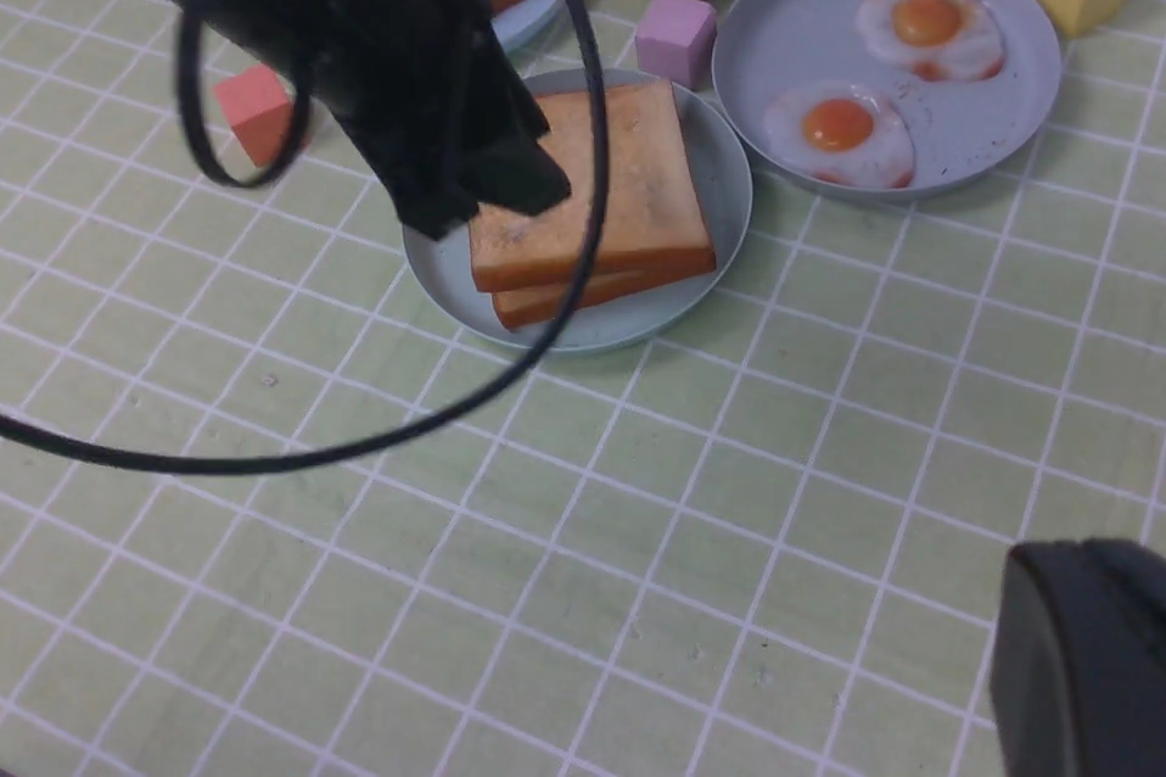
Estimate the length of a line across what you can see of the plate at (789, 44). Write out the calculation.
Actual size ≈ 18.7 cm
Opposite edges: (713, 71), (1061, 71)
Size in the image = 1061 − 713 = 348 px
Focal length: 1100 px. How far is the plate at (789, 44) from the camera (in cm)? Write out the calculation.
Depth = focal length × actual size / size in the image = 1100 × 18.7 / 348 = 59.1 cm
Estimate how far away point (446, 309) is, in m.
0.568
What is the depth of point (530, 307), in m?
0.557
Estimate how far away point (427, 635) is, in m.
0.497
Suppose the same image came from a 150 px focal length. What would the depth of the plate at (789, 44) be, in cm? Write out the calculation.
Depth = focal length × actual size / size in the image = 150 × 18.7 / 348 = 8.1 cm
